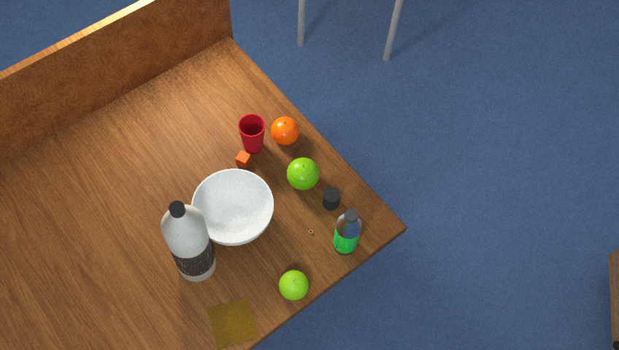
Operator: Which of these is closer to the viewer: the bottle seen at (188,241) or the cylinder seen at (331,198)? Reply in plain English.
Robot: The nearer one is the bottle.
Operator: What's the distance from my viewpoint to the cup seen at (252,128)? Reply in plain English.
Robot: Approximately 1.56 meters.
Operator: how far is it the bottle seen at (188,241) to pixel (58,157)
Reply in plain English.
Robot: ~0.56 meters
